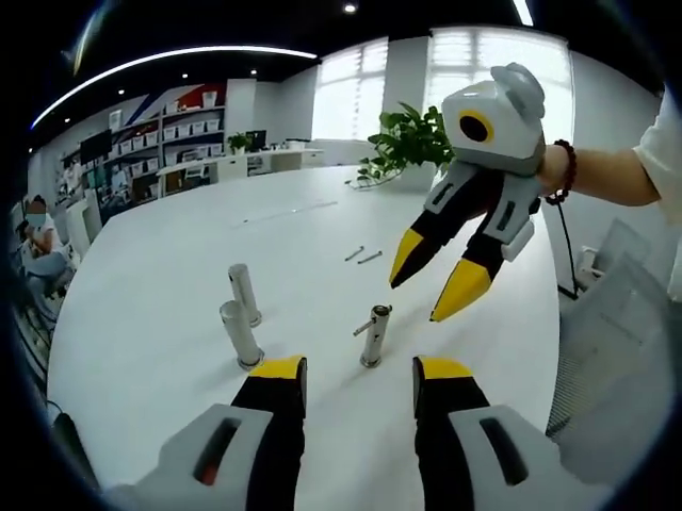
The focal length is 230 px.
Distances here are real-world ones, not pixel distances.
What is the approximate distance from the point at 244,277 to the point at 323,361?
103 mm

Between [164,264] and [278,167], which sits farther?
[278,167]

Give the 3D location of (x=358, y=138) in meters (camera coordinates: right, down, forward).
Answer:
(0.043, -1.852, 3.114)

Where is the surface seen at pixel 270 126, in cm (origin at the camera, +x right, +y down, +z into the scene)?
(-203.9, -317.7, 441.0)

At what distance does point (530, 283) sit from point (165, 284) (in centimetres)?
59.5

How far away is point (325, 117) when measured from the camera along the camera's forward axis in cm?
345.8

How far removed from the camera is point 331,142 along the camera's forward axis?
11.397 feet

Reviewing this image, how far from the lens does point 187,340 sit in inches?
6.86

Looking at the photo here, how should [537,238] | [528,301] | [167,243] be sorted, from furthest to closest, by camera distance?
[537,238], [167,243], [528,301]

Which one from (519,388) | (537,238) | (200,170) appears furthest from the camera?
(200,170)

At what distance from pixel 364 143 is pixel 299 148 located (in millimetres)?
1070

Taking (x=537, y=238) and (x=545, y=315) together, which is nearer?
(x=545, y=315)

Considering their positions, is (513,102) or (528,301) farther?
(528,301)

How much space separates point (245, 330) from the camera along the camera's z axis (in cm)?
14.9

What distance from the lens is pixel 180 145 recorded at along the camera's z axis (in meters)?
3.124

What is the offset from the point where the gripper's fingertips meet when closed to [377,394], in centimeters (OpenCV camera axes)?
(1.4, 5.1, 4.4)

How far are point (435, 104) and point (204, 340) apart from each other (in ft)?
9.446

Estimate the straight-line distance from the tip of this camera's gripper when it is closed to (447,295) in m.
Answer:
0.069

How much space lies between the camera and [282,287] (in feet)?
0.885

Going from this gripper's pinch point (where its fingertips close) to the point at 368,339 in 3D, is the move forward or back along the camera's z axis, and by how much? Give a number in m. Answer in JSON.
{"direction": "forward", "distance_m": 0.051}

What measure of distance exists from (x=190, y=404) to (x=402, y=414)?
0.175 metres

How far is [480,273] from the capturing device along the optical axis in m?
0.126

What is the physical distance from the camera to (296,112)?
3905 mm

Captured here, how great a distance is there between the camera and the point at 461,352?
7.76 inches

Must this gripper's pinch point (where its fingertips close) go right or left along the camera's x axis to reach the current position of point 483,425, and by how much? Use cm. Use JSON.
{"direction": "right", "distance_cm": 4.2}

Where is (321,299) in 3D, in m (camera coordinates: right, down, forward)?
(-0.040, 0.047, 0.258)

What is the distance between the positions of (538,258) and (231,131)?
17.784 ft
